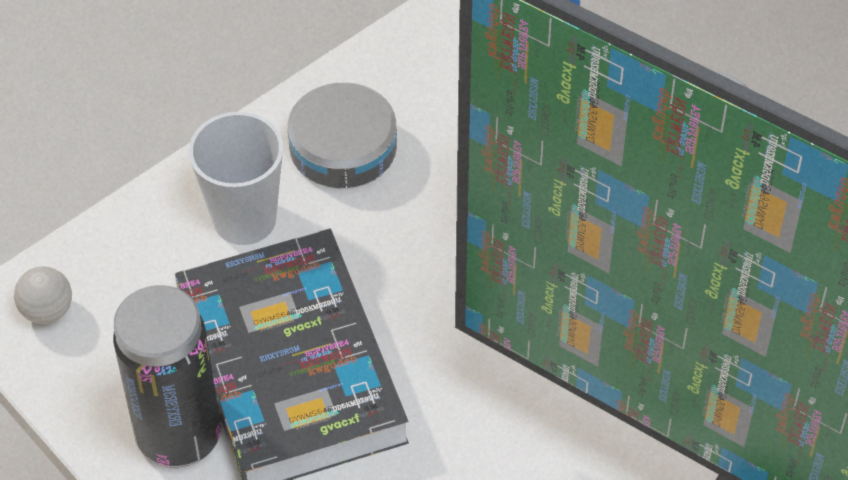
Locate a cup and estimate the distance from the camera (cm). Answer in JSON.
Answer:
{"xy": [239, 160], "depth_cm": 164.6}

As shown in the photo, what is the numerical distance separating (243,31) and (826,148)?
1.740 meters

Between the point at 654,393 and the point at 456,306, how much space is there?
15.6 cm

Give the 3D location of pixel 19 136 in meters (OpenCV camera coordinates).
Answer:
(-0.505, -0.129, 2.692)

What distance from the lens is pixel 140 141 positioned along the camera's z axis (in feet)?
8.815

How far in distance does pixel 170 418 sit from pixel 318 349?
0.134 meters

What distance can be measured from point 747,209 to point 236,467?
1.629ft

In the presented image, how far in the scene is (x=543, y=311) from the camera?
1409 millimetres

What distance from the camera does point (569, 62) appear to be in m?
1.197

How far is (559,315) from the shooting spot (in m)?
1.400

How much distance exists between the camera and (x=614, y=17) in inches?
110.25

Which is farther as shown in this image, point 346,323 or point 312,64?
point 312,64

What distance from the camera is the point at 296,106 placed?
66.30 inches

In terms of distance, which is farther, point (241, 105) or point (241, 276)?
point (241, 105)

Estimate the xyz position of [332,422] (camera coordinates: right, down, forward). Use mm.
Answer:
(-65, 129, 1523)

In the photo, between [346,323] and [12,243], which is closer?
[346,323]

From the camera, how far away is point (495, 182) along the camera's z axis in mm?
1331

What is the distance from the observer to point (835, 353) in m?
1.249

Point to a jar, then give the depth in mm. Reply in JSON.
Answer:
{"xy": [167, 375], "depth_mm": 1432}
